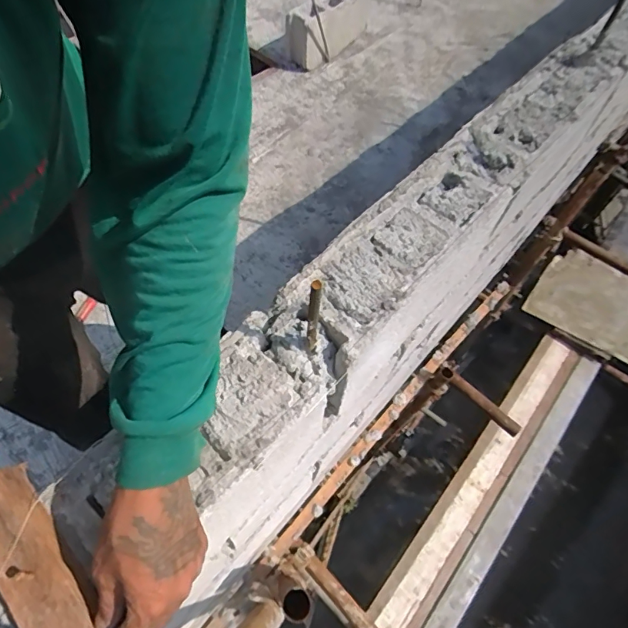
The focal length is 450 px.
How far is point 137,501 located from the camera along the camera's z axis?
31.6 centimetres

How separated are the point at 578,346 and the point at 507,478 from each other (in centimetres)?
79.3

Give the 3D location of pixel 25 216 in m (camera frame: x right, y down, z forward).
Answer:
(-0.210, -0.071, 0.327)

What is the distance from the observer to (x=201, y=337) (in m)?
0.32

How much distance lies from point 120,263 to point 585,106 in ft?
2.71

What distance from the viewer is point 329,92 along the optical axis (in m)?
1.69

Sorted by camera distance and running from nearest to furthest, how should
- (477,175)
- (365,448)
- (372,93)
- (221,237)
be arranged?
(221,237)
(477,175)
(365,448)
(372,93)

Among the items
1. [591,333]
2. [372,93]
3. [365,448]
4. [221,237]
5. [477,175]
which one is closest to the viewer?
[221,237]

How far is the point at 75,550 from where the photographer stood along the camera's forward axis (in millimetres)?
396

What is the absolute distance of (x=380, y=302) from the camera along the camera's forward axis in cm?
54.2

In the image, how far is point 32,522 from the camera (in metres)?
0.38

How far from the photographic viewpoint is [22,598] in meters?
0.35

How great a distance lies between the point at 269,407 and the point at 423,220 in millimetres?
338

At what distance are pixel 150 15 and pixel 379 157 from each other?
1.43 m

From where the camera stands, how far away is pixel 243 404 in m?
0.47

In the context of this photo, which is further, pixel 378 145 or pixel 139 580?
pixel 378 145

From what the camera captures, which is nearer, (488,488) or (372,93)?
(372,93)

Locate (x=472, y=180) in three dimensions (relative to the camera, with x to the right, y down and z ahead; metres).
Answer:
(0.233, -0.197, 0.660)

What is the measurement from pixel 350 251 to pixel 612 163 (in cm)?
240.0

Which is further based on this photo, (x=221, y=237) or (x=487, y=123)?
(x=487, y=123)

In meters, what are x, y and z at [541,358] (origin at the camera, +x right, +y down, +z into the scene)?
(1.154, 0.224, 2.278)

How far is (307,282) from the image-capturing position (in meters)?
0.55

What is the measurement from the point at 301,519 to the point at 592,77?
4.092 feet
